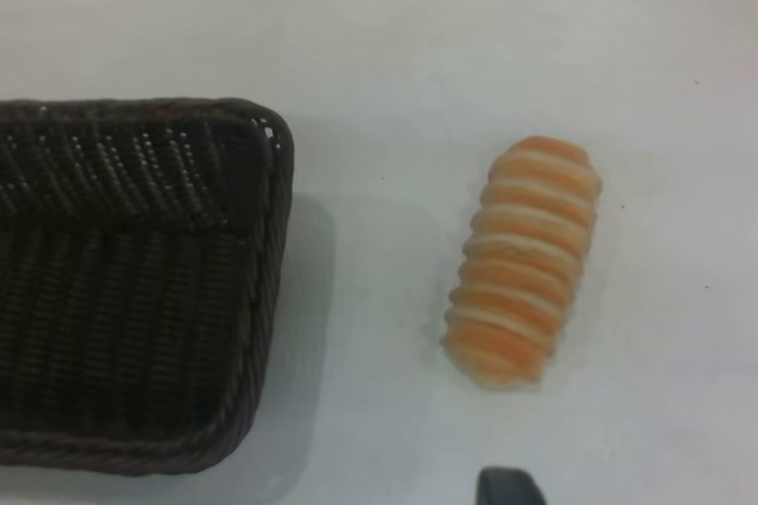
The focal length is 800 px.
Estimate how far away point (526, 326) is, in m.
0.40
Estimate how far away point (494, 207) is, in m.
0.43
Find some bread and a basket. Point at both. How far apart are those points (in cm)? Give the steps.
Bread: pixel (522, 279), depth: about 40.9 cm
Basket: pixel (270, 253), depth: about 38.1 cm
Difference in the image plane: about 12.6 cm
Depth difference = 40.9 - 38.1 = 2.8 cm
Straight-line distance = sqrt(difference in the image plane^2 + depth difference^2) = sqrt(12.6^2 + 2.8^2) = 12.9 cm
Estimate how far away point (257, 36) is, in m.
0.57
